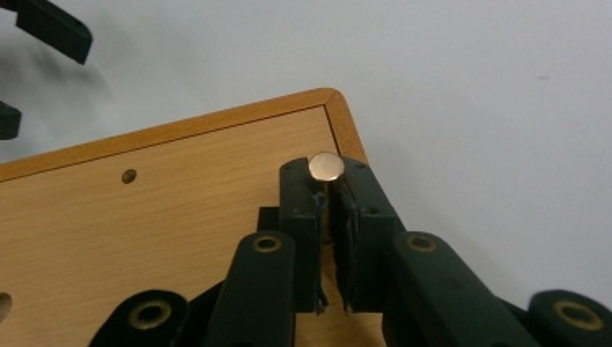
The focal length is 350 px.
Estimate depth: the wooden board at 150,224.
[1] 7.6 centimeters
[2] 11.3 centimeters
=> 2
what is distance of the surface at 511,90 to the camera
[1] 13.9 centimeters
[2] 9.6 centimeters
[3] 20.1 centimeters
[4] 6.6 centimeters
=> 3
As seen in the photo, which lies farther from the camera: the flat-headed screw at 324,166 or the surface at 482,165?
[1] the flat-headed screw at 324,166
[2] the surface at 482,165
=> 2
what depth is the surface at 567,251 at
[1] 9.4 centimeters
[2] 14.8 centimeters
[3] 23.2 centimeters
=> 2
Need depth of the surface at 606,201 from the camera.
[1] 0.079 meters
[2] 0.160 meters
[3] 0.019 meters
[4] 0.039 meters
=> 2
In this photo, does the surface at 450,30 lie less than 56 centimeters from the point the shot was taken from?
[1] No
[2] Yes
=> 2
